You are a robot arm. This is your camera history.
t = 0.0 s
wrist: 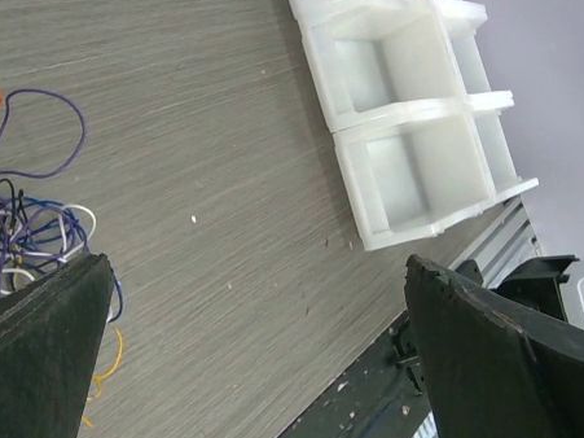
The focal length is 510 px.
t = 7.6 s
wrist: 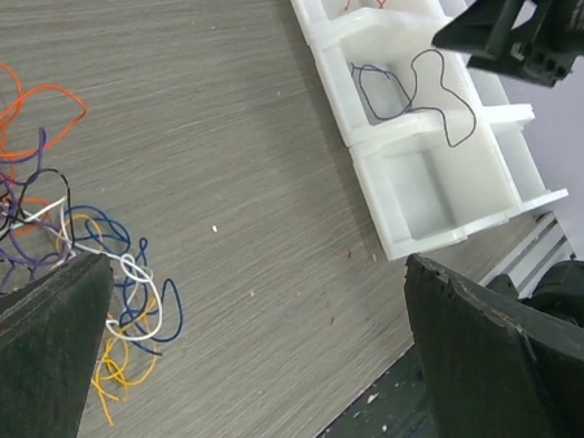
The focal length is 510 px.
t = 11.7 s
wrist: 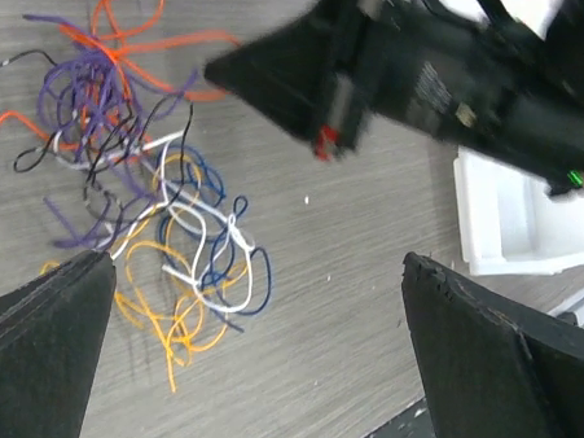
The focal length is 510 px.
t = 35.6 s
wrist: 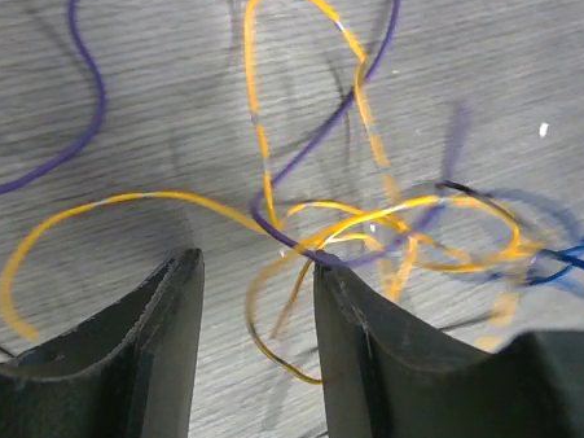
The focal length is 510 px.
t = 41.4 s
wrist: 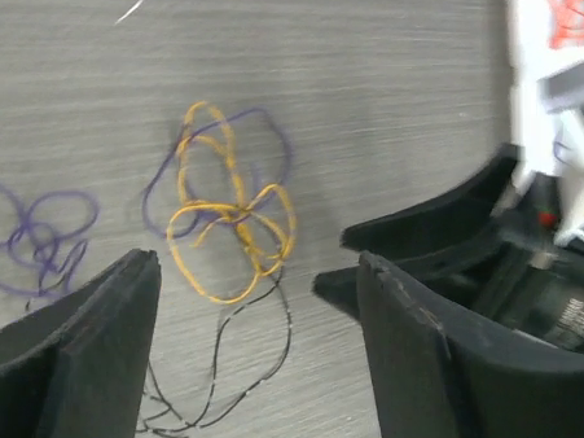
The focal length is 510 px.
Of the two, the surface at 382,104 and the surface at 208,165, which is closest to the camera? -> surface at 208,165
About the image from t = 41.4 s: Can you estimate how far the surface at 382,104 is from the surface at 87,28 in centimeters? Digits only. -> 23.8
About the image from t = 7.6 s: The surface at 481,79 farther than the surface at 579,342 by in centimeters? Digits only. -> 65.5
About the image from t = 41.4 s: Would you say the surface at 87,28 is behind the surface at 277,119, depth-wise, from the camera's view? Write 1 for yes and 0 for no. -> 0
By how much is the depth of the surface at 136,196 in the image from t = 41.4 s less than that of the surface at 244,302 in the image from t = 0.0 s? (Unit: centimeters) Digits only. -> 9.6
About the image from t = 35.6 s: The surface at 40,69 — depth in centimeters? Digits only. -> 11.3
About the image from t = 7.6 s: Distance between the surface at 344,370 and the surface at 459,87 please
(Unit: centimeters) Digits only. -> 34.9
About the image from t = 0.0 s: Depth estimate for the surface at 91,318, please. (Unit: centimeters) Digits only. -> 12.9
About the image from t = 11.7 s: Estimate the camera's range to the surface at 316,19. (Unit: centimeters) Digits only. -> 23.0
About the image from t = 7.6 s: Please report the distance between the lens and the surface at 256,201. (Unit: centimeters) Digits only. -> 45.5
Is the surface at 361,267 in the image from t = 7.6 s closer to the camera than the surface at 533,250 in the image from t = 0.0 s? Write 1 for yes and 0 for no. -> 1
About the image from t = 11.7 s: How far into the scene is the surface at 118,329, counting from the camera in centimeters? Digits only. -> 28.9
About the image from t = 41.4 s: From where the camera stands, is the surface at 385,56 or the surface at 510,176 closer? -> surface at 510,176
